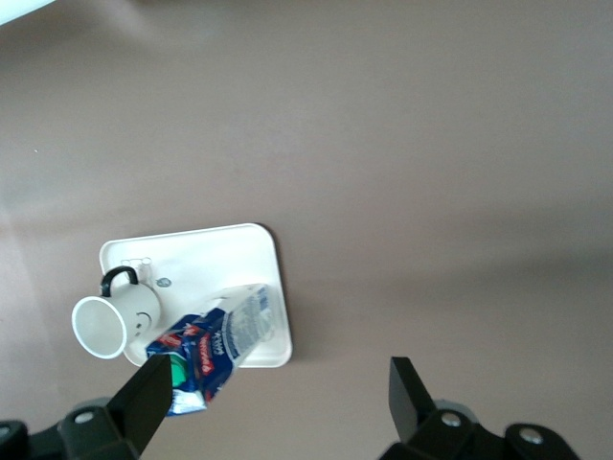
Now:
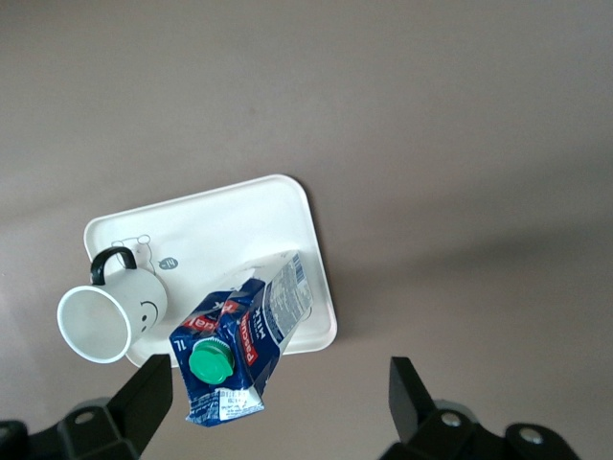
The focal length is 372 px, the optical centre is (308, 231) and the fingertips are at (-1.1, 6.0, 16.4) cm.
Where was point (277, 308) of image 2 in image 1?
[237, 331]
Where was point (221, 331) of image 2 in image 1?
[181, 348]
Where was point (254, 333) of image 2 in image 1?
[212, 350]
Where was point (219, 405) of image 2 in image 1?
[175, 402]
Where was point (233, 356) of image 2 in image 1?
[187, 368]
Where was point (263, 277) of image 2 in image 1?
[226, 307]
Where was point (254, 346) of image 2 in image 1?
[212, 360]
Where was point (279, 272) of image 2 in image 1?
[242, 303]
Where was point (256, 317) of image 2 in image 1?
[215, 338]
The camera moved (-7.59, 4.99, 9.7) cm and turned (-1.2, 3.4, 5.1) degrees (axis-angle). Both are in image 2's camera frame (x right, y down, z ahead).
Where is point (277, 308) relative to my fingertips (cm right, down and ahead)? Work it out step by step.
Same point in image 1: (237, 331)
Lens distortion: small
With the camera's turn undone = (237, 331) rotated by (1.2, -3.4, -5.1) degrees = (223, 331)
Parallax in x = 223 - 277 = -54 px
Pixels from centre = 223 - 308 = -85 px
Depth = (focal length × move right - pixels from centre × move ahead) / parallax = (372 × (-7.59) - (-85) × 9.7) / (-54) = (-2823.48 - (-824.5)) / (-54) = -1998.98 / (-54) = 37.0 cm
Right of the camera = (x - centre x) × depth / focal length = (277 - 308) × 37.0 / 372 = -3.1 cm
Down from the camera = (y - centre y) × depth / focal length = (308 - 231) × 37.0 / 372 = 7.7 cm
Offset = (right, down, depth) - fingertips = (-3.1, 7.7, 37.0) - (-1.1, 6.0, 16.4) = (-2.0, 1.7, 20.6) cm
Between the fingers? no
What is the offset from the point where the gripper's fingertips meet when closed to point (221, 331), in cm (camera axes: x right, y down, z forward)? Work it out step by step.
Same point in image 1: (181, 348)
Lens distortion: small
With the camera's turn undone = (181, 348) rotated by (1.2, -3.4, -5.1) degrees = (168, 354)
Parallax in x = 168 - 221 = -53 px
Pixels from centre = 168 - 308 = -140 px
Depth = (focal length × move right - pixels from centre × move ahead) / parallax = (372 × (-7.59) - (-140) × 9.7) / (-53) = (-2823.48 - (-1358)) / (-53) = -1465.48 / (-53) = 27.7 cm
Right of the camera = (x - centre x) × depth / focal length = (221 - 308) × 27.7 / 372 = -6.5 cm
Down from the camera = (y - centre y) × depth / focal length = (331 - 231) × 27.7 / 372 = 7.4 cm
Offset = (right, down, depth) - fingertips = (-6.5, 7.4, 27.7) - (-1.1, 6.0, 16.4) = (-5.4, 1.4, 11.3) cm
Between the fingers? no
